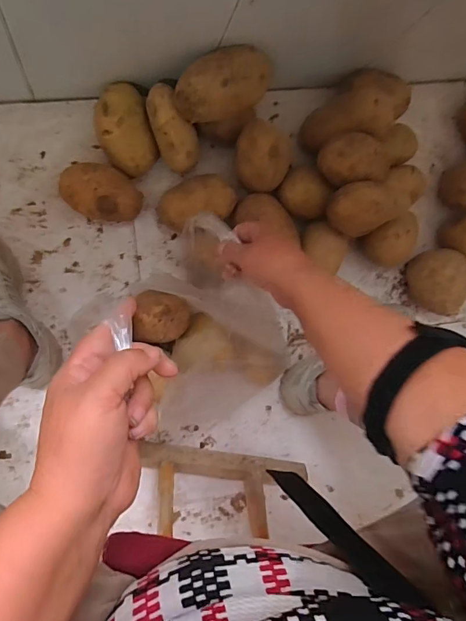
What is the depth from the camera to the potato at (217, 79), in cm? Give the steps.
Edges: (176, 107), (270, 59)
True size across the line of sight ≈ 13.8 cm
Size in the image = √((270 − 176)² + (107 − 59)²) = 106 px
Focal length ≈ 430 px
Depth = focal length × true size ÷ size in the image = 430 × 13.8 ÷ 106 = 56.0 cm
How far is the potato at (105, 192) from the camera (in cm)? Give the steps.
Edges: (58, 187), (143, 197)
True size across the line of sight ≈ 12.4 cm
Size in the image = √((143 − 58)² + (197 − 187)²) = 86 px
Depth = focal length × true size ÷ size in the image = 430 × 12.4 ÷ 86 = 62.0 cm
